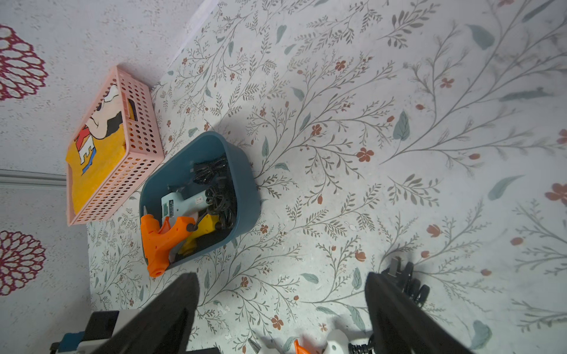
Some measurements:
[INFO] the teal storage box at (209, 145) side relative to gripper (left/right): left
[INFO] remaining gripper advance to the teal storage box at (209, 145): 26.4 cm
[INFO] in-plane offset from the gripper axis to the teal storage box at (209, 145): left 12.7 cm, down 2.5 cm
